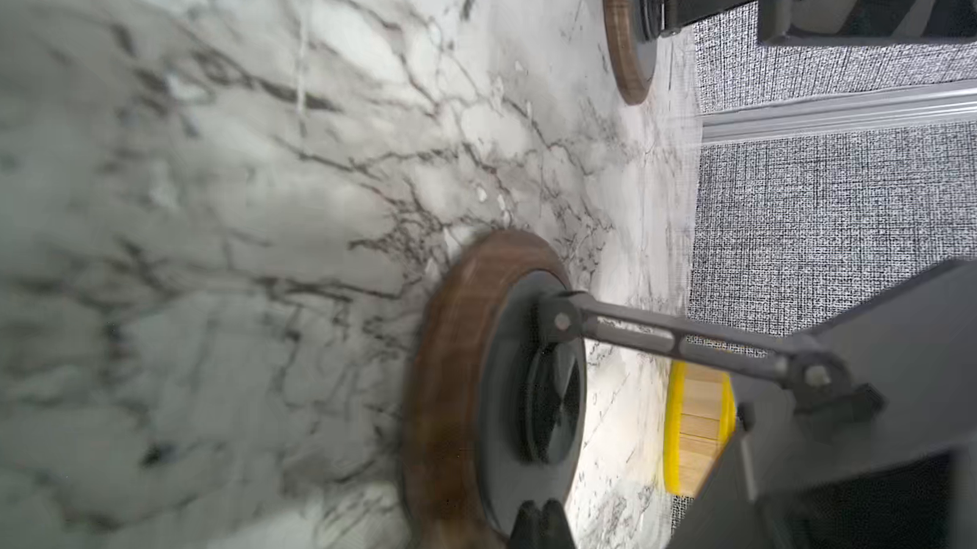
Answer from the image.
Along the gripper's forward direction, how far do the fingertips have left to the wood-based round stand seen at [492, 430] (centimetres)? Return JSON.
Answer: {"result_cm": 0.7}
